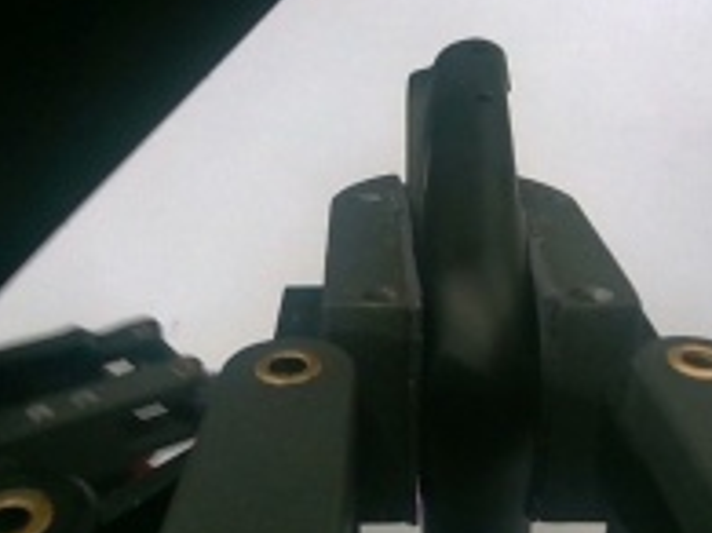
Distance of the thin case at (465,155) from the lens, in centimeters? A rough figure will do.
10
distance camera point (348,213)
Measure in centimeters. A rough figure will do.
10
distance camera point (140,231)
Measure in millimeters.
448
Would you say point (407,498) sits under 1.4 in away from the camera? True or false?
False
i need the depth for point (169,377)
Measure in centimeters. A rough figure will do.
19
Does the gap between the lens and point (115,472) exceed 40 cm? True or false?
False
